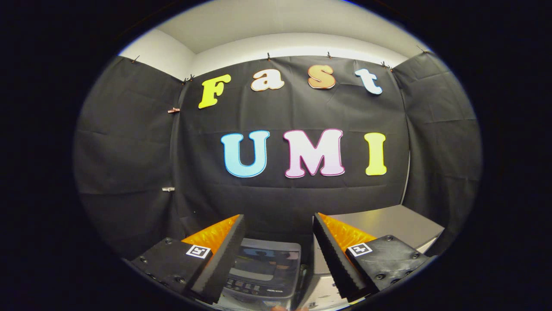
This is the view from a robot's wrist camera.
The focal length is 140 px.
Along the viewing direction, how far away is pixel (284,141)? Estimated at 0.697 metres.
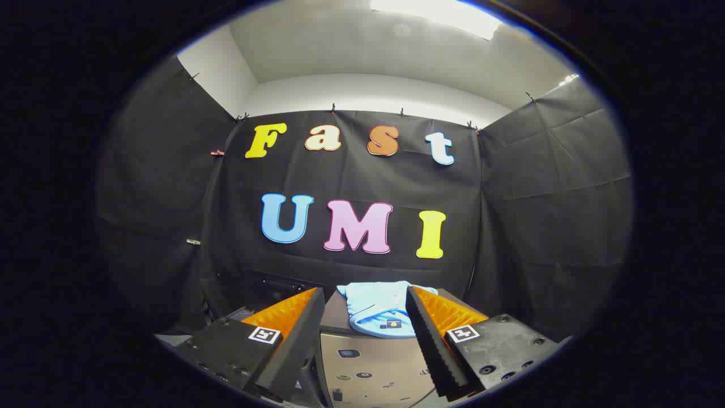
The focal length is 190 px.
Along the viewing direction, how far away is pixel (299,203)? Estimated at 1.005 metres.
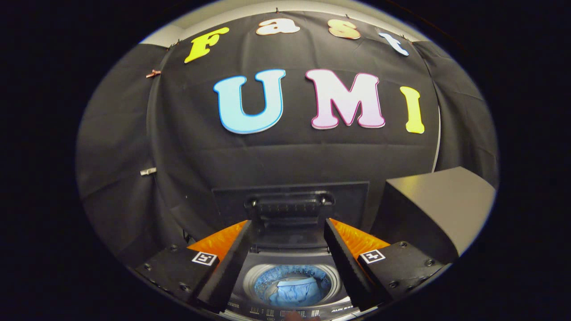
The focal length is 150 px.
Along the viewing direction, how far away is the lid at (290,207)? Estimated at 0.313 metres.
